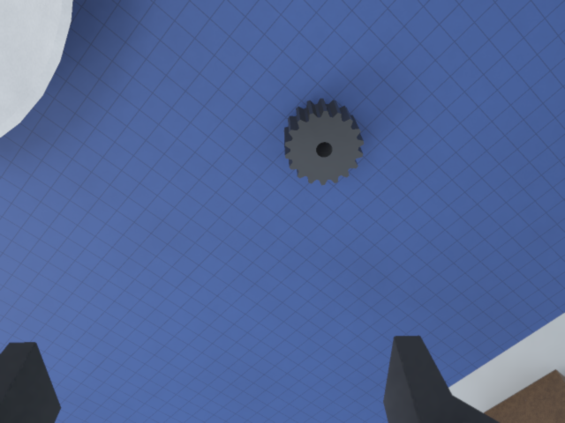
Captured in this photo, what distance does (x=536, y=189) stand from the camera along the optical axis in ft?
0.660

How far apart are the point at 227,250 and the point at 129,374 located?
0.099m

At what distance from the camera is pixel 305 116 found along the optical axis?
0.569 ft

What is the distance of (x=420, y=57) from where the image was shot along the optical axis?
0.568ft

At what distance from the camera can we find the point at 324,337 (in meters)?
0.242

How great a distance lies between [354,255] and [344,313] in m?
0.035

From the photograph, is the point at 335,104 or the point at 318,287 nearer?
the point at 335,104

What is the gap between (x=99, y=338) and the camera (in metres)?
0.240

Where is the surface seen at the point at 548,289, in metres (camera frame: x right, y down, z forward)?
(0.129, 0.038, 0.229)

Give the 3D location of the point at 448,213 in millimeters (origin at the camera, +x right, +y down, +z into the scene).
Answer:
(73, 1, 207)

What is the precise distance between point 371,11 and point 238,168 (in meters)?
0.078

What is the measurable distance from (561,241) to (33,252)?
9.44 inches

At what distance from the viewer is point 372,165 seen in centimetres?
19.4

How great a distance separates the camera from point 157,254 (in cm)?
21.5

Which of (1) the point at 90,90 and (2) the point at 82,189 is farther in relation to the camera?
(2) the point at 82,189

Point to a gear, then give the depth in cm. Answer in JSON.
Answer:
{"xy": [318, 131], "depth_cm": 17.0}

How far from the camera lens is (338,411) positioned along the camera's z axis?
27.1 cm

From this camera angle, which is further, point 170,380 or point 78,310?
point 170,380
